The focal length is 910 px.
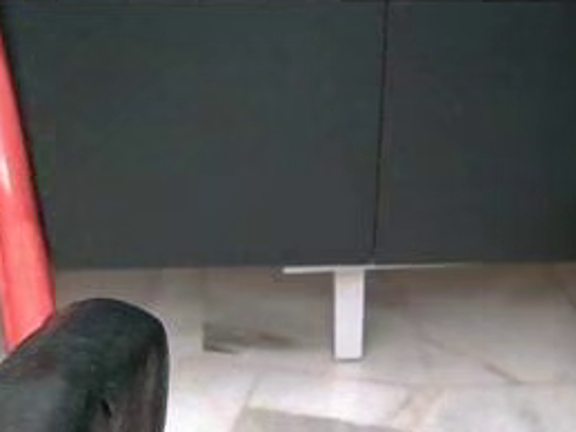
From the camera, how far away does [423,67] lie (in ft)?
2.976

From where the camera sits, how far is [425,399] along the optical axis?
1.142 metres

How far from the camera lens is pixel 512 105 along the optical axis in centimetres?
92.8

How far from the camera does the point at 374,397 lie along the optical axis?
3.762 feet

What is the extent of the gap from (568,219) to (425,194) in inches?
6.60

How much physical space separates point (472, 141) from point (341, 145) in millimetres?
138

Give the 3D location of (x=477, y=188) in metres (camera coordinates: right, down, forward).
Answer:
(0.206, -0.031, 0.981)

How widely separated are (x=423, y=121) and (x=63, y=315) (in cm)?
86.9

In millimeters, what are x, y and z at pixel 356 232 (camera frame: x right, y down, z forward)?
(77, 18, 1014)

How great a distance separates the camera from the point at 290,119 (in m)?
0.937

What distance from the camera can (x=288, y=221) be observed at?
39.49 inches

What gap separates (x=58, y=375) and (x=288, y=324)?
46.53 inches

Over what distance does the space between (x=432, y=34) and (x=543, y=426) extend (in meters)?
0.519

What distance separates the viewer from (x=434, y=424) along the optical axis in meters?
1.105

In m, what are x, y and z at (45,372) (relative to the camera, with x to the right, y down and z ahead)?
(-0.020, 0.013, 0.076)

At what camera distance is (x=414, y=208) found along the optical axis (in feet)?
3.264

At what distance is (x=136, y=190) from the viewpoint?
97.9 cm

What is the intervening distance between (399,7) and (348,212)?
0.767ft
